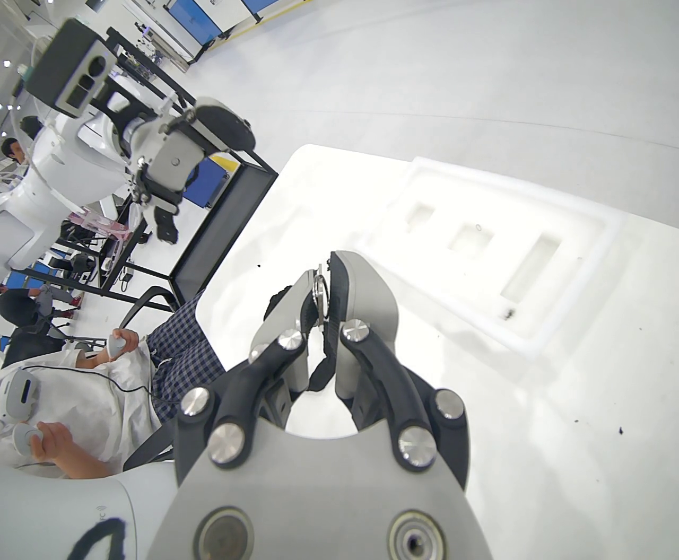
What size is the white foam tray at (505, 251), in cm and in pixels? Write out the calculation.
True size ≈ 30.6 cm
Opposite edges: (403, 178), (581, 290)
Apparent size = sqrt((581 - 403)^2 + (290 - 178)^2) = 210 px
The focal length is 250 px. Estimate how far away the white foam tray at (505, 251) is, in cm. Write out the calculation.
Distance = focal length * true size / apparent size = 250 * 30.6 / 210 = 36.4 cm
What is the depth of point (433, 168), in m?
0.427
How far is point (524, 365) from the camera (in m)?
0.304
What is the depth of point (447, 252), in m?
0.378
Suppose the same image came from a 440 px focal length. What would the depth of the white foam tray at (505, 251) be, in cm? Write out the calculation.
Distance = focal length * true size / apparent size = 440 * 30.6 / 210 = 64.1 cm
